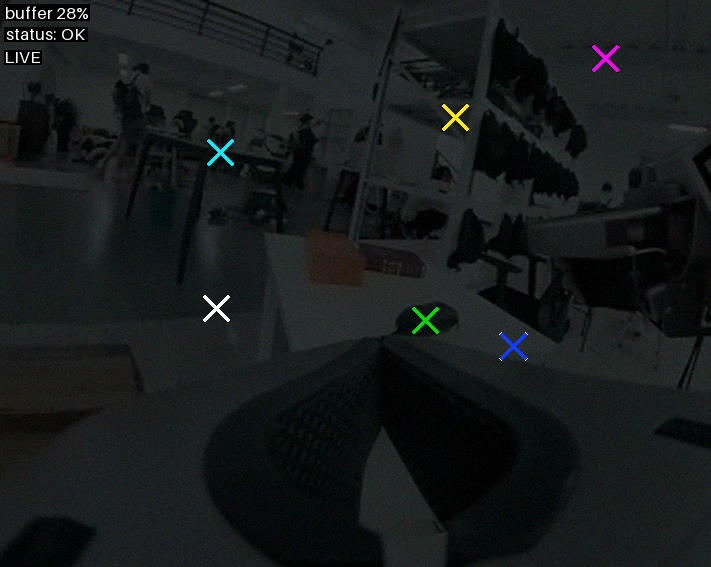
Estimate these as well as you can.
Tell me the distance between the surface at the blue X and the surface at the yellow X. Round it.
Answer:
1.1m
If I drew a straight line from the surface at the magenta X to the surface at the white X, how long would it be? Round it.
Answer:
4.3m
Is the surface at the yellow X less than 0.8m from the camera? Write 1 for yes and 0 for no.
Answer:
0
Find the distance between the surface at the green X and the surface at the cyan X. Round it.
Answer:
1.4m
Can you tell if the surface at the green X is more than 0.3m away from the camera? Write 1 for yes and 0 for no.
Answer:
1
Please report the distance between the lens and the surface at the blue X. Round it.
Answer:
0.7m
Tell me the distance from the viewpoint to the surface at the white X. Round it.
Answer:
1.5m
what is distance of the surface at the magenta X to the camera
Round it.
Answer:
2.2m
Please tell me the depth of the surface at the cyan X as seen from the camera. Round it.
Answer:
1.5m
